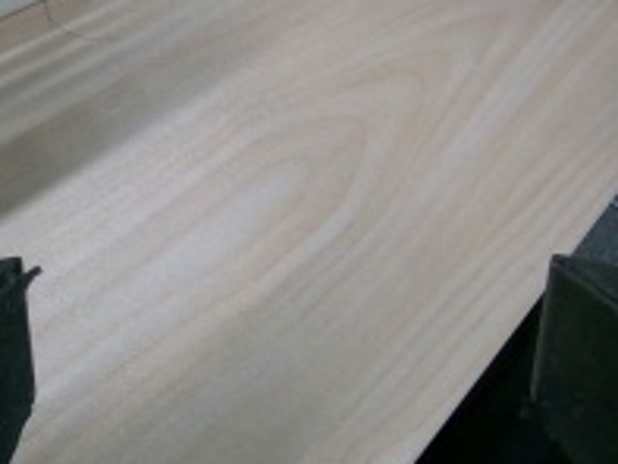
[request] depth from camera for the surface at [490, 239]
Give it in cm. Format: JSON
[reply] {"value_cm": 17.8}
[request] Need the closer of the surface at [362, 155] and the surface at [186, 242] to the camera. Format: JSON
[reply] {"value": "surface at [186, 242]"}
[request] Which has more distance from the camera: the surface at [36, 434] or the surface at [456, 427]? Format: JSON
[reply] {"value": "surface at [456, 427]"}
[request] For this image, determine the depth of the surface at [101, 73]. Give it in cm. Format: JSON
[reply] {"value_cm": 15.8}
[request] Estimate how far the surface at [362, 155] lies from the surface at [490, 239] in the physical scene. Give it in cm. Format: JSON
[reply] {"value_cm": 3.9}
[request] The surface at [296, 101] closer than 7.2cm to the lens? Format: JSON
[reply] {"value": false}
